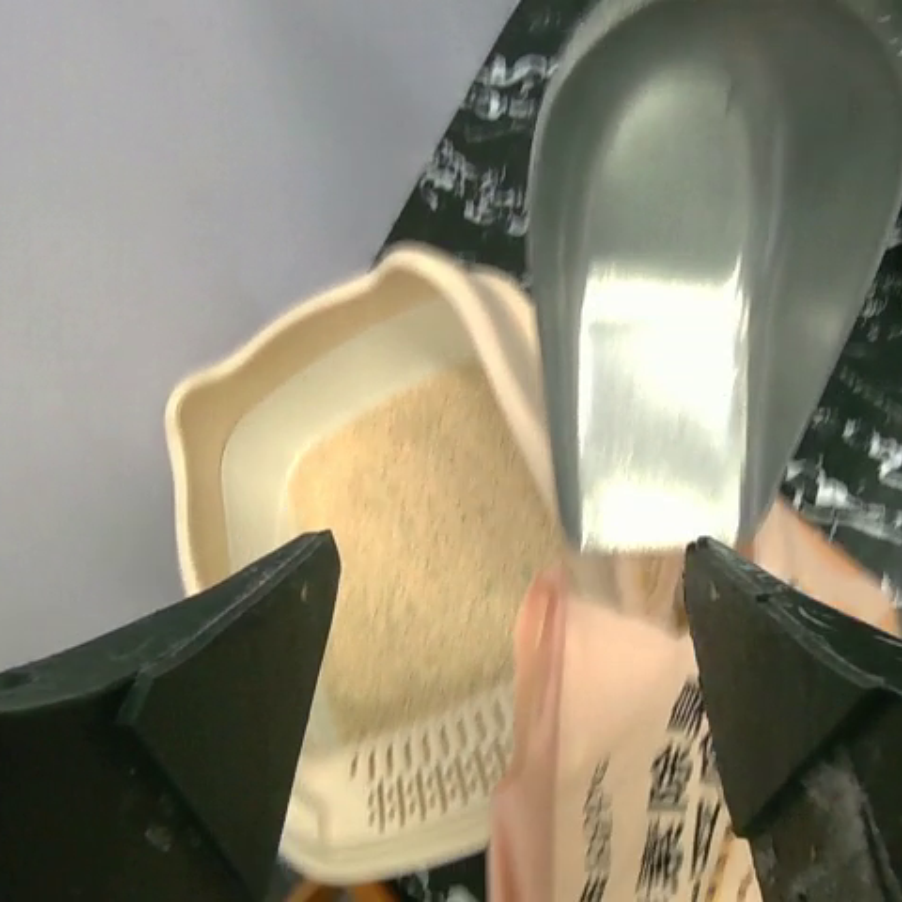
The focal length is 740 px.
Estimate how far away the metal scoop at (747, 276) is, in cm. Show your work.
Physical span ≈ 7.8 cm
Endpoints: (532, 276), (872, 276)
Span in pixels = 872 − 532 = 340 px
Depth = focal length × physical span ÷ span in pixels = 740 × 7.8 ÷ 340 = 17.0 cm
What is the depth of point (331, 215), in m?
0.633
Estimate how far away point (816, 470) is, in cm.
47.2
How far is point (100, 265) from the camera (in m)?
0.483
